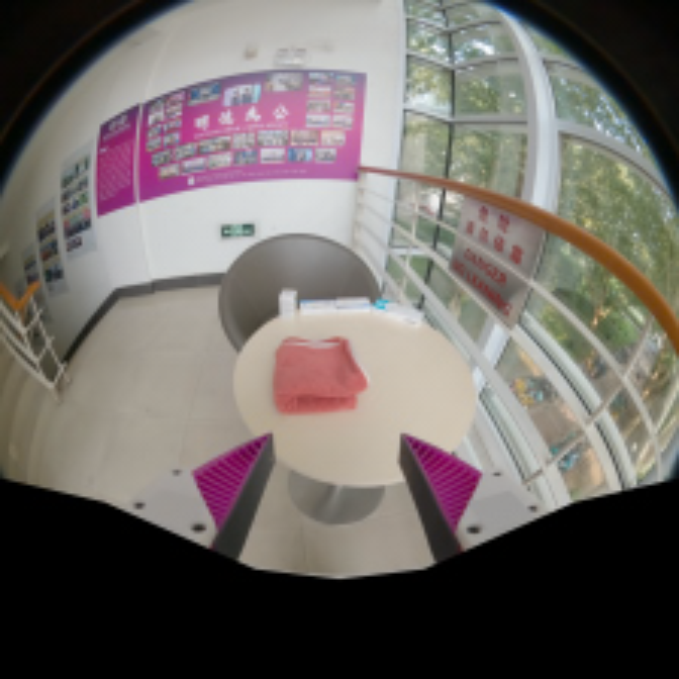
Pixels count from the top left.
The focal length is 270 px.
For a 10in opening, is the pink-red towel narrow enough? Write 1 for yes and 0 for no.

1

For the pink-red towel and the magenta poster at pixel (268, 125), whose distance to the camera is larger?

the magenta poster

